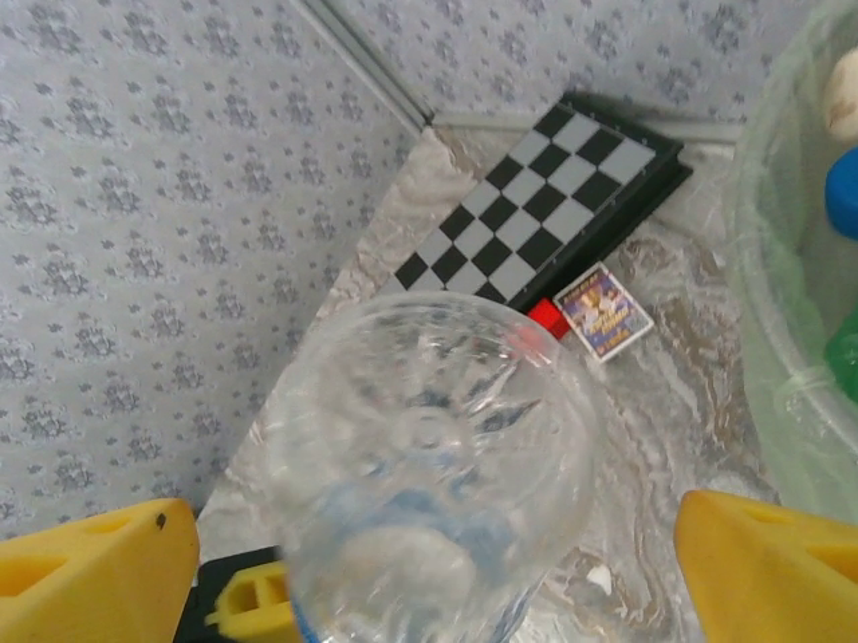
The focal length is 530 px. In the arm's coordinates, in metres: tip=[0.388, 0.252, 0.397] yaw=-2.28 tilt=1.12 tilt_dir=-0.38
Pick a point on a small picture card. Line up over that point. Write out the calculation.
Small picture card: at (603, 311)
Where the gripper would land: (746, 615)
Offset right in the image ≈ -0.040 m
Offset up in the image ≈ 0.251 m
Image right, in the arm's axes = (cos(yaw), sin(yaw)) = (cos(-2.28), sin(-2.28)) = (-0.651, -0.759)
Image up, in the arm's axes = (-sin(yaw), cos(yaw)) = (0.759, -0.651)
Move = offset right × image right + offset up × image up = -0.040 × (-0.651, -0.759) + 0.251 × (0.759, -0.651) = (0.217, -0.133) m
Goal = tip + move = (0.388, 0.252) + (0.217, -0.133) = (0.605, 0.119) m
Length of the move = √(0.217² + (-0.133)²) = 0.255 m
Already lined up (within 0.02 m)? 0.255 ≥ 0.02, so no
